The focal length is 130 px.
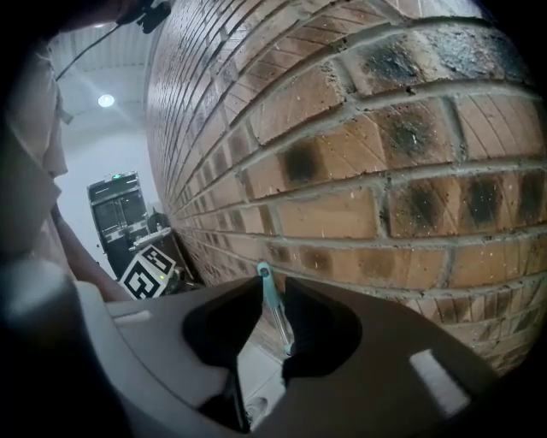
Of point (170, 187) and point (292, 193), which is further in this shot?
point (170, 187)

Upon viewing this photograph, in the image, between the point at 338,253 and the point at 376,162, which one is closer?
the point at 376,162

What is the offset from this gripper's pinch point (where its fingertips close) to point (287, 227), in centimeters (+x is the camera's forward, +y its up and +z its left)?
(5.9, 3.5, -2.5)

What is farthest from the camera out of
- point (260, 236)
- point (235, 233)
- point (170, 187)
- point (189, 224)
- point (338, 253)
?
point (170, 187)

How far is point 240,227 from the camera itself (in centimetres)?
24.7

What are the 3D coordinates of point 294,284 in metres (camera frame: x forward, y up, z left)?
(0.089, -0.052, -0.015)

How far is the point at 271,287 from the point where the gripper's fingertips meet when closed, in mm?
137

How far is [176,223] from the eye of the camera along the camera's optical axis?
1.100 metres

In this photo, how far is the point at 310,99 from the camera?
0.307ft

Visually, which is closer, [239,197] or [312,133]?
[312,133]

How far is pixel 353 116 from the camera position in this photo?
79 mm

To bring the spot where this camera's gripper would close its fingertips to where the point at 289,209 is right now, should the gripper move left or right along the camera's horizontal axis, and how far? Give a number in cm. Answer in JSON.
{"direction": "right", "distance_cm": 2.5}

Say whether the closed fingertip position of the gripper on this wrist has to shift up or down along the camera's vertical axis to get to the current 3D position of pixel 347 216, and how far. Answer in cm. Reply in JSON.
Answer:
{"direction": "up", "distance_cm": 5.2}

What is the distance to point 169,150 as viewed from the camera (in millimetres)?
509

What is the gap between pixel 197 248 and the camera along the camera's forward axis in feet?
2.290

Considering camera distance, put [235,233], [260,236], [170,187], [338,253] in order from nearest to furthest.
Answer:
[338,253], [260,236], [235,233], [170,187]

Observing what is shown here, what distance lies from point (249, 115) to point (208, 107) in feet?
0.435

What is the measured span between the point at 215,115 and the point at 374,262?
1.036 feet

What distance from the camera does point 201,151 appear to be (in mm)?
262

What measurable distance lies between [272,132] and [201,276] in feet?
4.647

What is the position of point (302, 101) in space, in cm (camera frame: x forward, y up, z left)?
(9.9, 10.9, -2.7)

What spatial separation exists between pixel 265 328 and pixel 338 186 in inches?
23.46

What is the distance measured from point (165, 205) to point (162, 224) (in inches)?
26.72

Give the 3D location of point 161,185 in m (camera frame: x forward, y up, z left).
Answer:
(1.187, 0.335, 1.286)

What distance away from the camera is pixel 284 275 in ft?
0.680

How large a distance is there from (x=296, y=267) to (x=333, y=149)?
0.158m

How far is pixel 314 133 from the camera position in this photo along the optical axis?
0.105 m
